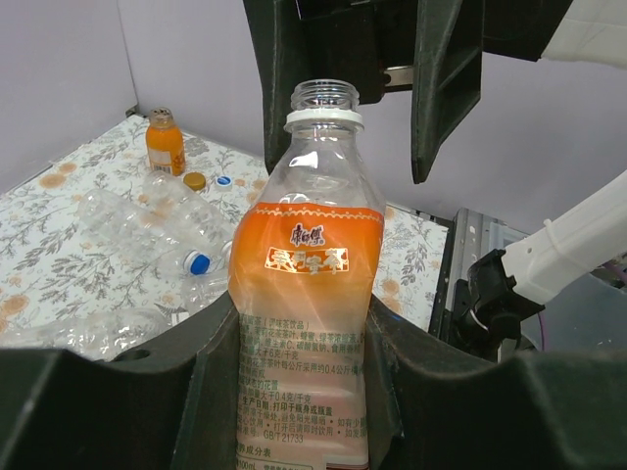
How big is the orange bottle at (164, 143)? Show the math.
Physical size ≈ 11.3 cm
Edges: (161, 107), (167, 173)
Size in pixels = √((167 − 161)² + (173 − 107)²) = 66 px
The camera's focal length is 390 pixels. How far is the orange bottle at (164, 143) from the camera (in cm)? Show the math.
Distance from the camera = focal length × physical size / size in pixels = 390 × 11.3 / 66 = 66.8 cm
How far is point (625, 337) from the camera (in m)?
0.606
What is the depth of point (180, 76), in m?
0.786
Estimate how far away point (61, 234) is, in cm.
58.6
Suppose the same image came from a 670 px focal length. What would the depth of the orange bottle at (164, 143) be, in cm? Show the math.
Distance from the camera = focal length × physical size / size in pixels = 670 × 11.3 / 66 = 114.7 cm
